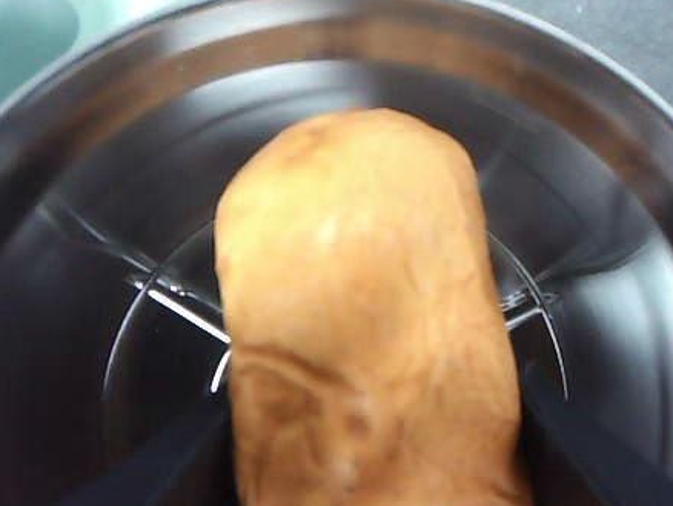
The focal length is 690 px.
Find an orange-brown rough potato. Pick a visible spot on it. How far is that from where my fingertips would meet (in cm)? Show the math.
Where the fingertips would meet: at (384, 394), depth ≈ 12.3 cm
Orange-brown rough potato: at (383, 485), depth ≈ 9.9 cm
Forward = object depth − fingertip depth = 9.9 − 12.3 = -2.4 cm
Right of the fingertips ≈ 0.0 cm
Down from the fingertips ≈ 0.7 cm
Total distance = √(forward² + right² + down²) = √((-2.4)² + 0.0² + 0.7²) = 2.5 cm
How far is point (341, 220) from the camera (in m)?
0.104
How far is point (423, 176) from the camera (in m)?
0.109
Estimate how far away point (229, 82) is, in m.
0.119
